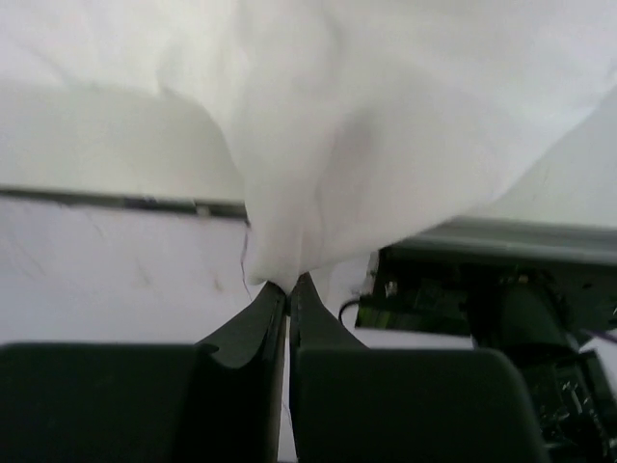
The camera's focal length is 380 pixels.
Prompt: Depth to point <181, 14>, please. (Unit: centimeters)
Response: Approx. 17.7 centimeters

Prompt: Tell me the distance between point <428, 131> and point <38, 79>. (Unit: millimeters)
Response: Approx. 217 millimeters

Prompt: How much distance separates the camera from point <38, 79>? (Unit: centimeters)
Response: Approx. 20.7 centimeters

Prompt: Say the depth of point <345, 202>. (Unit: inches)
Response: Approx. 8.7 inches

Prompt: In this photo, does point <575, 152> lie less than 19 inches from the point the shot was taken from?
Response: Yes

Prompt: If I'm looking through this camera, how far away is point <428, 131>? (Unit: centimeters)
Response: Approx. 20.3 centimeters

